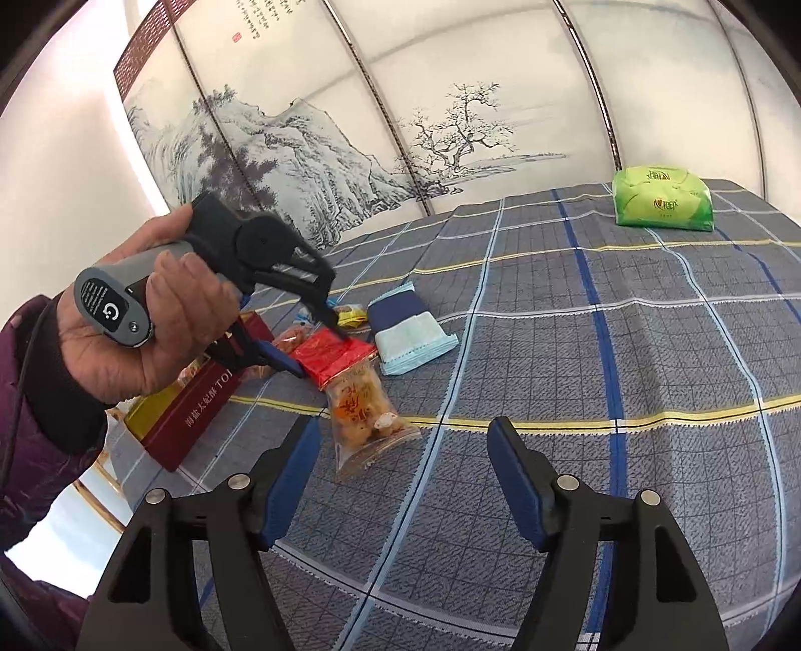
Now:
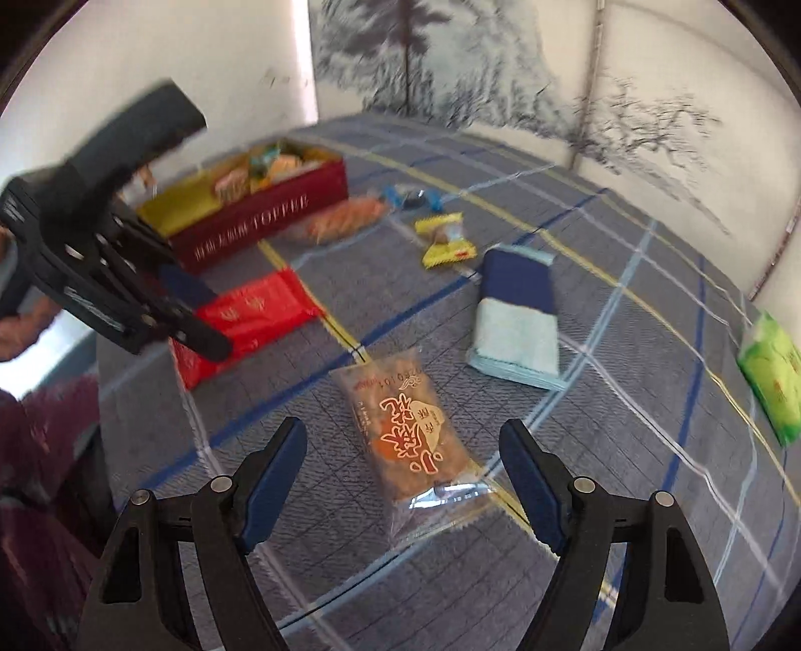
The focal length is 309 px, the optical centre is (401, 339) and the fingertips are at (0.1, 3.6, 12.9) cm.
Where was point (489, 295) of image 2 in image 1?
[378, 331]
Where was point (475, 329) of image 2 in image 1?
[378, 353]
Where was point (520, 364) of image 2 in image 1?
[415, 348]
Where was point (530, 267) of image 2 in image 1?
[399, 298]
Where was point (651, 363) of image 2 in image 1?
[533, 282]
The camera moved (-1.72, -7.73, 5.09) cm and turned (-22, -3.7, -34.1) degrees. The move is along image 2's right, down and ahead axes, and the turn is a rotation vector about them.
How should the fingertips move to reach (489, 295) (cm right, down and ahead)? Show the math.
Same point in image 1: (378, 331)
Lens distortion: small
With the camera's turn undone = (378, 331) rotated by (22, 3.7, 34.1) degrees = (442, 205)
Shift in y = 205 − 295 = -90 px
Pixels from centre = 205 − 339 = -134 px
Depth = (focal length × move down − pixels from centre × move ahead) ÷ shift = (309 × (-7.73) − (-134) × 5.09) ÷ (-90) = (-2388.57 − (-682.06)) ÷ (-90) = -1706.51 ÷ (-90) = 19.0 cm
Right of the camera ≈ 5.6 cm
Down from the camera ≈ -2.8 cm
From the fingertips = (right, down, depth) − fingertips = (5.6, -2.8, 19.0) − (0.1, 3.6, 12.9) = (5.5, -6.4, 6.1) cm
Would the fingertips close on that exact spot? no
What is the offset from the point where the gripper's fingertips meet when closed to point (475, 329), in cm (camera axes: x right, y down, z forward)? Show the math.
Same point in image 1: (378, 353)
Lens distortion: small
With the camera's turn undone = (378, 353) rotated by (22, 3.7, 34.1) degrees = (428, 227)
Shift in y = 227 − 329 = -102 px
Pixels from centre = 227 − 339 = -112 px
Depth = (focal length × move down − pixels from centre × move ahead) ÷ shift = (309 × (-7.73) − (-112) × 5.09) ÷ (-102) = (-2388.57 − (-570.08)) ÷ (-102) = -1818.49 ÷ (-102) = 17.8 cm
Right of the camera = (x − centre x) × depth ÷ focal length = (475 − 401) × 17.8 ÷ 309 = 4.3 cm
Down from the camera = (y − centre y) × depth ÷ focal length = (329 − 339) × 17.8 ÷ 309 = -0.6 cm
From the fingertips = (right, down, depth) − fingertips = (4.3, -0.6, 17.8) − (0.1, 3.6, 12.9) = (4.2, -4.2, 4.9) cm
Would the fingertips close on that exact spot? no
